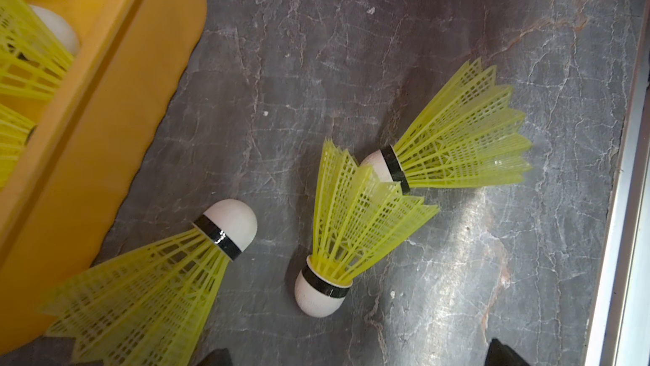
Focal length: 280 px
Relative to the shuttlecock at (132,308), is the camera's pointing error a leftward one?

no

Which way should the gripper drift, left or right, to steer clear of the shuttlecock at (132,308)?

right

